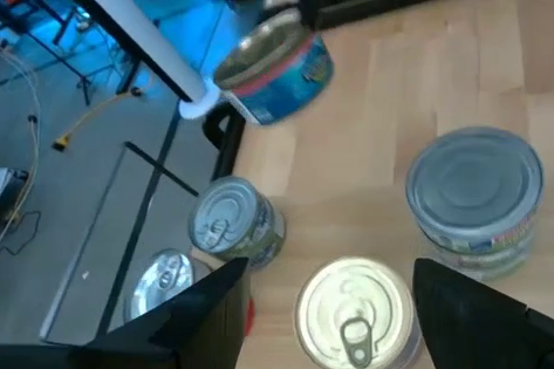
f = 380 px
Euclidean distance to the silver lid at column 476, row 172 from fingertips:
8 inches
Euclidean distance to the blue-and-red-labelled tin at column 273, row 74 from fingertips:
7 inches
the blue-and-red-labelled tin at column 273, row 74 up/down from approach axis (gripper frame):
2 inches up
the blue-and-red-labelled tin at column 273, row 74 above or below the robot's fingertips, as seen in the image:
above
